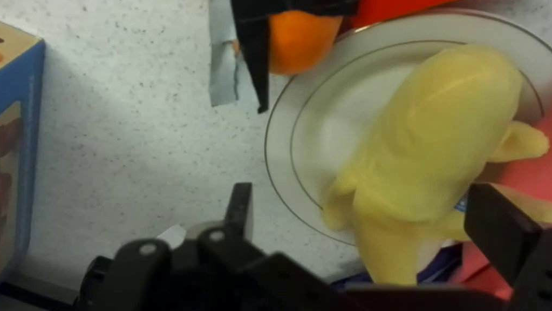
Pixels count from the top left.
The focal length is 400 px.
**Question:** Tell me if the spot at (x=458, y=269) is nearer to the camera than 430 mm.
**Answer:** yes

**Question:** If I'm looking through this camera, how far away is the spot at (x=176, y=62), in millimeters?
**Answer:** That's 206 mm.

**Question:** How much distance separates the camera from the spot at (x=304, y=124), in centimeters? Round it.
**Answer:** Depth: 21 cm.

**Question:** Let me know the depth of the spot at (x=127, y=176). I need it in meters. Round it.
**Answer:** Roughly 0.26 m.

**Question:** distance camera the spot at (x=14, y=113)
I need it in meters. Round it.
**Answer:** The camera is 0.20 m from the spot at (x=14, y=113).

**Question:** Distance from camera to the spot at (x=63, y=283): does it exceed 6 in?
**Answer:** yes

